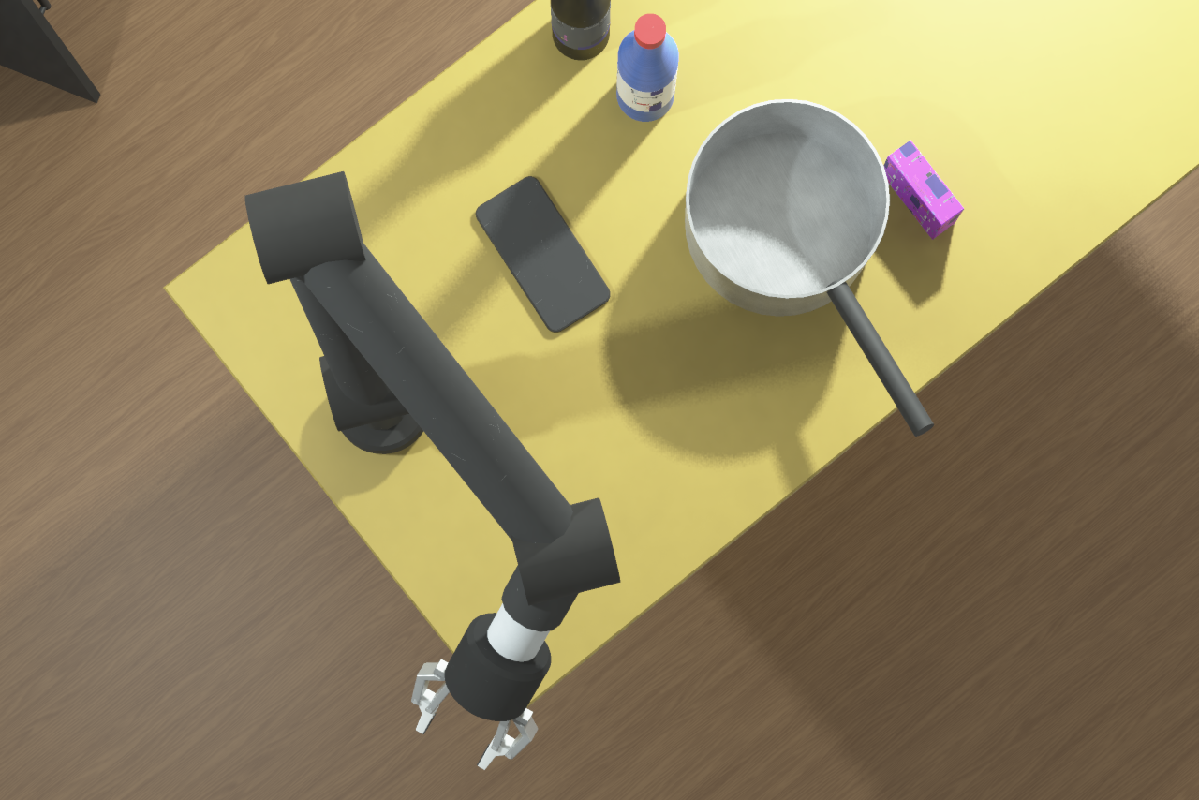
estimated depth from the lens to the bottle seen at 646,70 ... 2.47 m
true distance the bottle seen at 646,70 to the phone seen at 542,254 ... 0.24 m
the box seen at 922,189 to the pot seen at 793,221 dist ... 0.14 m
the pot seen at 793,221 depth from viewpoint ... 2.61 m
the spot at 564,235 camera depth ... 2.61 m
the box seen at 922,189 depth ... 2.55 m
